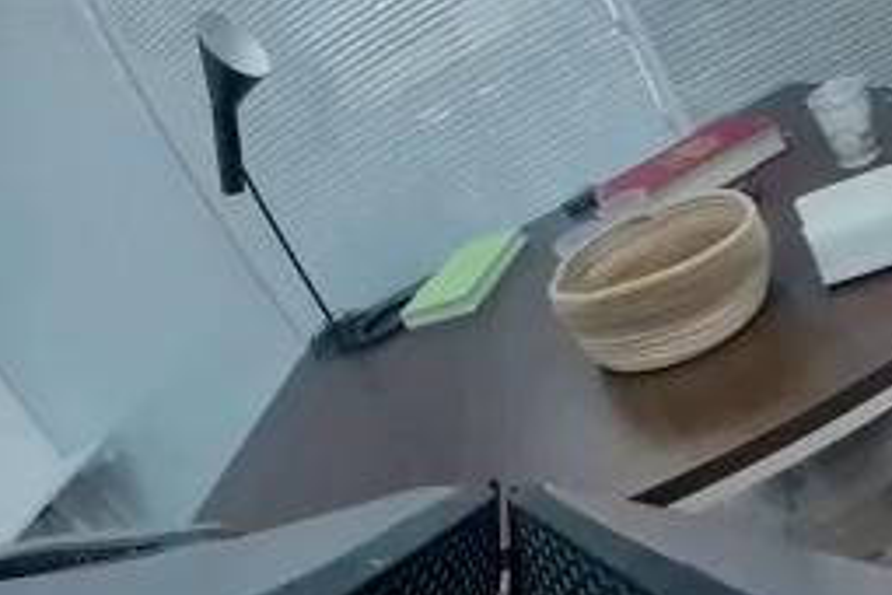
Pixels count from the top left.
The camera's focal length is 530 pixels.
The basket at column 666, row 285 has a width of 18.6 cm.
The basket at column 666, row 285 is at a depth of 39.8 cm.
